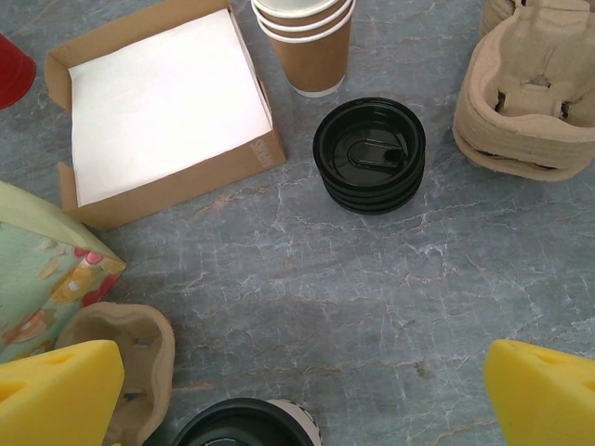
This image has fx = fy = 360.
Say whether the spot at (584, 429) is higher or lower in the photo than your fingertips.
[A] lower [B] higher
A
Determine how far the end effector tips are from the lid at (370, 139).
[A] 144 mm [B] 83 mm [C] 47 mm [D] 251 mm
D
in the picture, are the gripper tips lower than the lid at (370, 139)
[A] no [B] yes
B
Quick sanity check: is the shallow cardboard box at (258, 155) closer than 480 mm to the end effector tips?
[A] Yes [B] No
A
